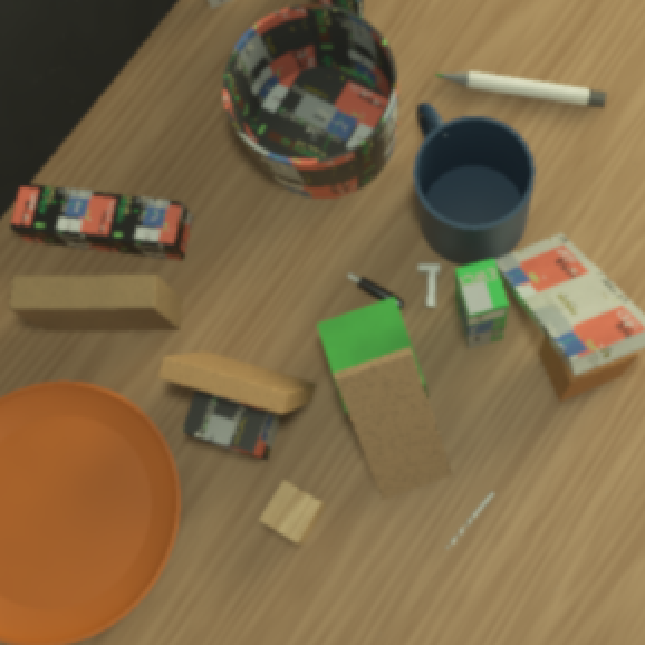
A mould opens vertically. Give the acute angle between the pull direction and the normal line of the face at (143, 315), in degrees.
About 88 deg
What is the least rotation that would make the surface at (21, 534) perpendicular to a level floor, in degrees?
About 90 deg
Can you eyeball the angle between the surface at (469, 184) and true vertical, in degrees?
About 90 deg
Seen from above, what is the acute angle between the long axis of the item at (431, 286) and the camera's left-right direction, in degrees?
About 85 deg
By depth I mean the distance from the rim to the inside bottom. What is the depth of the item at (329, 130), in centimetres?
About 8 cm
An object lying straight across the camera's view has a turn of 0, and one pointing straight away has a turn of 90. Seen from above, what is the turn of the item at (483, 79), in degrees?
About 12 deg
